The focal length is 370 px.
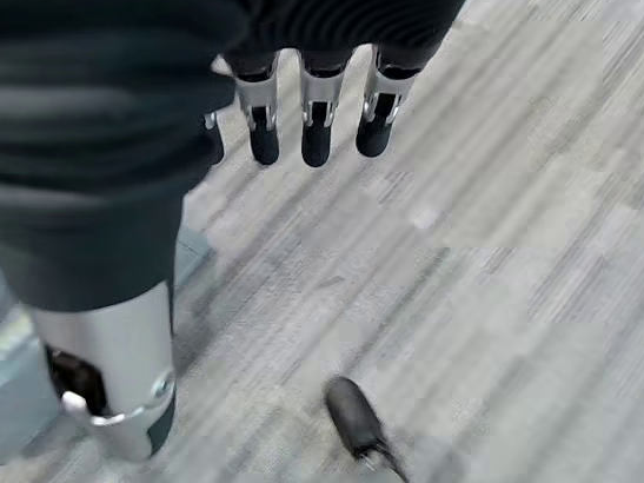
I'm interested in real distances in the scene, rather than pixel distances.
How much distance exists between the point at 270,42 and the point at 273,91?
65 mm

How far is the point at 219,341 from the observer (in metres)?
0.632

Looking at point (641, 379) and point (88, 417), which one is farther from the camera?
point (641, 379)

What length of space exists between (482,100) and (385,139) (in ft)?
2.236

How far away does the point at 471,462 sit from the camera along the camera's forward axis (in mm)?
569

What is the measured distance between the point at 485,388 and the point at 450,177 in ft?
1.182

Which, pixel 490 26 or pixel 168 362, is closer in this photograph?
pixel 168 362

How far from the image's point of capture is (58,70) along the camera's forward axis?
0.041 meters

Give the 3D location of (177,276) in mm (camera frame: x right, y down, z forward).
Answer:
(-260, 62, 643)

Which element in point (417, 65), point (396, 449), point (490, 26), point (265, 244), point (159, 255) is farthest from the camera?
point (490, 26)

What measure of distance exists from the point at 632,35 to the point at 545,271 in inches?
20.77

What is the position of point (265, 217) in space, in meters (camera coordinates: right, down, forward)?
(-0.109, -0.047, 0.705)

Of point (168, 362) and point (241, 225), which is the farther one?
point (241, 225)

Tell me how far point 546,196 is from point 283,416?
0.584m

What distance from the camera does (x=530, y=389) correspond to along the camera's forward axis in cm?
59.7

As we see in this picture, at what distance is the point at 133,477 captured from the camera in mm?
565

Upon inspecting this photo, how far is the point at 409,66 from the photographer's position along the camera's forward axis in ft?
0.382

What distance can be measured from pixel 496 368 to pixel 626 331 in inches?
8.12

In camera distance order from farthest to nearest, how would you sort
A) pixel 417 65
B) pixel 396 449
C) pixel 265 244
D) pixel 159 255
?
pixel 265 244, pixel 396 449, pixel 417 65, pixel 159 255

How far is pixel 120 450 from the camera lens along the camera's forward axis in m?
0.078

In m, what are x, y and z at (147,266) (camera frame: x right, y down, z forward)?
(-0.029, 0.004, 0.059)

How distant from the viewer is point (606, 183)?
2.283 feet

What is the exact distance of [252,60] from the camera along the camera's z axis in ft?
0.372
